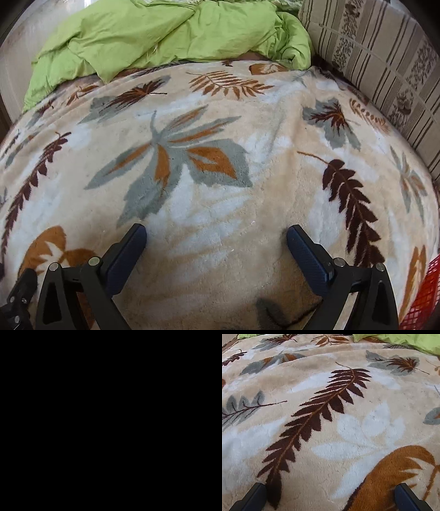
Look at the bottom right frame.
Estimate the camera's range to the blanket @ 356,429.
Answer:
~14.8 centimeters
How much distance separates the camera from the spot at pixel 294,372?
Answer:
~22.0 centimeters
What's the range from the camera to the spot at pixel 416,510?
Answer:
~6.7 centimeters
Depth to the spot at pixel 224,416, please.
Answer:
~16.1 centimeters
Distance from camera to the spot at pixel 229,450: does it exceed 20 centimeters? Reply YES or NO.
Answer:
NO
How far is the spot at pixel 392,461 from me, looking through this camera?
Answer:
~12.2 centimeters
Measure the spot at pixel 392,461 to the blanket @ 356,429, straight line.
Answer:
~4.7 centimeters
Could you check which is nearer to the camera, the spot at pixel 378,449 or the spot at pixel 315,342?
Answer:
the spot at pixel 378,449
